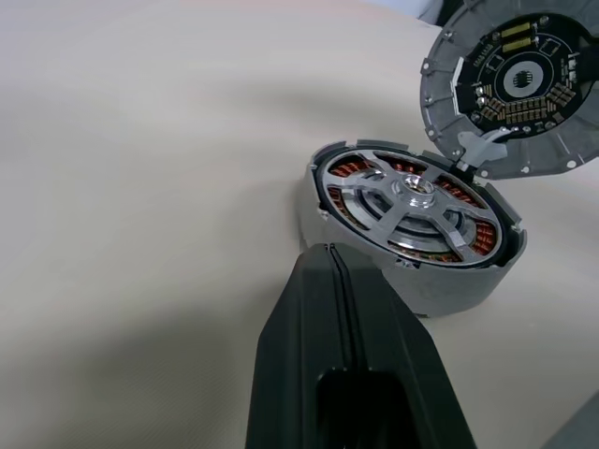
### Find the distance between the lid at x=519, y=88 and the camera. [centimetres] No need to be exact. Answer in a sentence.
Measured from the camera, the lid at x=519, y=88 is 15 centimetres away.

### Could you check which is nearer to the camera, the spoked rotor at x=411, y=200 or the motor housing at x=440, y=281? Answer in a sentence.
Weighing the spoked rotor at x=411, y=200 against the motor housing at x=440, y=281 for camera distance, the nearer is the motor housing.

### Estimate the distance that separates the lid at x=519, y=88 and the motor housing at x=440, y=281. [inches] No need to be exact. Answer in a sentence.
In the real scene, the lid at x=519, y=88 and the motor housing at x=440, y=281 are separated by 4 inches, point to point.

